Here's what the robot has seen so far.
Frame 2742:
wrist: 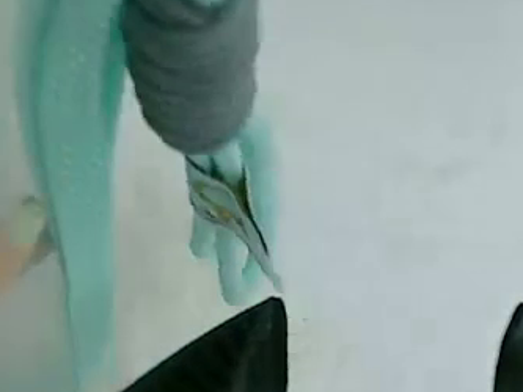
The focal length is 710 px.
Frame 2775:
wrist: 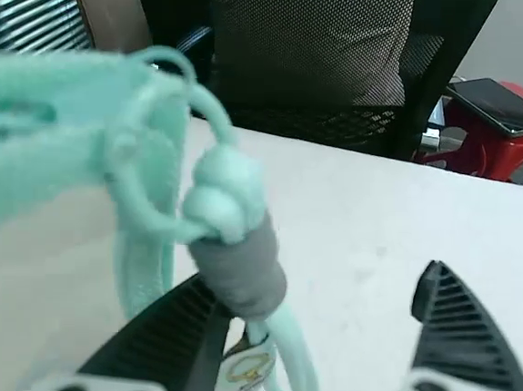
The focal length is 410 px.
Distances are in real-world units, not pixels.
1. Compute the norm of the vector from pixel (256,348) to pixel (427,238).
24.8 cm
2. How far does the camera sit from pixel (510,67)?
150.9 cm
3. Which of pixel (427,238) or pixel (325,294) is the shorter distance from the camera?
pixel (325,294)
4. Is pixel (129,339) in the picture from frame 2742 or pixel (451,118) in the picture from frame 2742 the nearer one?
pixel (129,339) in the picture from frame 2742
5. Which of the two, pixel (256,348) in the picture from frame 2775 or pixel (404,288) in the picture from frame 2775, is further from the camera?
pixel (404,288) in the picture from frame 2775
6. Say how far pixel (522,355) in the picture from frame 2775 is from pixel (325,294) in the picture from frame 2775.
13.5 cm
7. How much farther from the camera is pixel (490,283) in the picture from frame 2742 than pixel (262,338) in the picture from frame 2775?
15.2 cm
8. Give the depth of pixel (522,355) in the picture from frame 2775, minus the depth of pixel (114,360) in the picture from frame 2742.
3.6 cm
